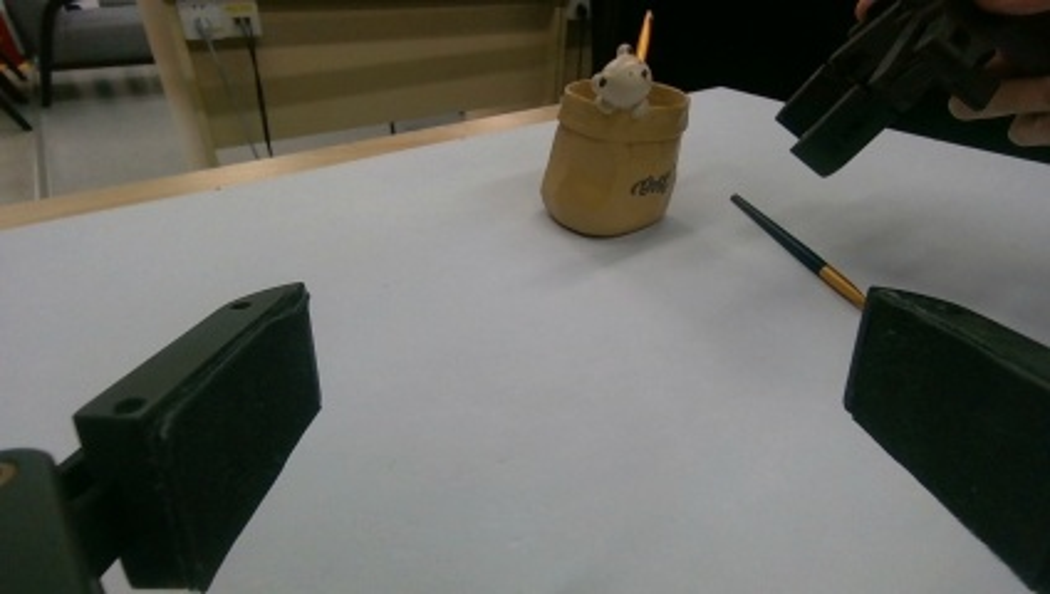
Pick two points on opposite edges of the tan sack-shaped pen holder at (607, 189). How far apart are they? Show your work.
True size ≈ 7.4 cm
Edges: (553, 144), (674, 170)
Size in pixels = √((674 - 553)² + (170 - 144)²) = 124 px
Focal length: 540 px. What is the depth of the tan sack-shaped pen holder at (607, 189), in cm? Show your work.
Distance from the camera = focal length × true size / size in pixels = 540 × 7.4 / 124 = 32.2 cm
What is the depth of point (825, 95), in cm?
32.0
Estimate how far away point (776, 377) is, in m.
0.231
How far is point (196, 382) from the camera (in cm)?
6.4
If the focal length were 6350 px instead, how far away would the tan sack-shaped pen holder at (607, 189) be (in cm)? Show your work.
Distance from the camera = focal length × true size / size in pixels = 6350 × 7.4 / 124 = 379.0 cm
